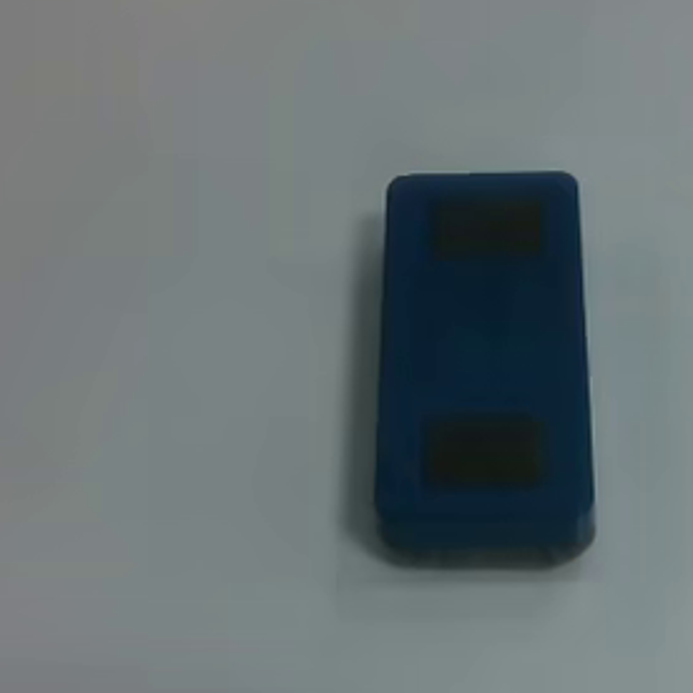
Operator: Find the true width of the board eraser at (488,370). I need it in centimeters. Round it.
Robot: Around 5 centimeters, I'd say.
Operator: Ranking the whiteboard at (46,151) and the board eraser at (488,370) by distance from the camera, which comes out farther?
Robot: That's the whiteboard.
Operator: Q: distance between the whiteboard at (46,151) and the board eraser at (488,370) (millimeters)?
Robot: It comes to 179 millimeters.
